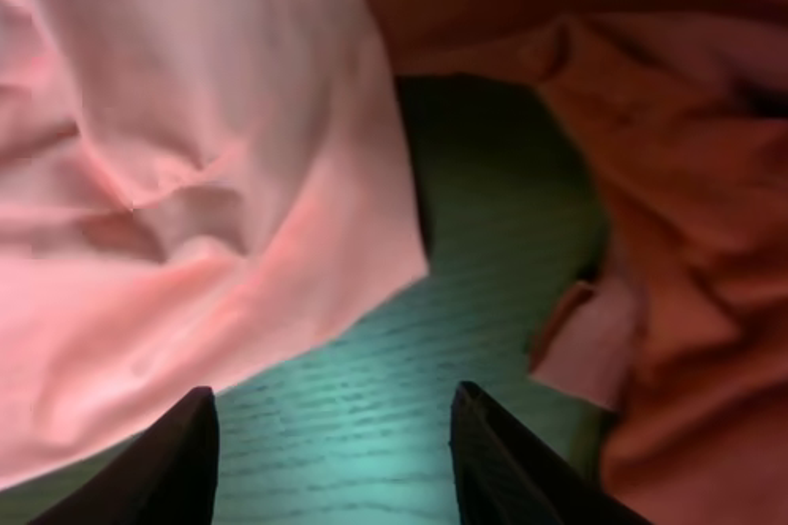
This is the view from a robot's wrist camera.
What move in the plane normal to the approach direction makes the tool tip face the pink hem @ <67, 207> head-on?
Left 3.6 inches and up 0.3 inches

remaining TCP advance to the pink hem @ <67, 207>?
3.6 inches

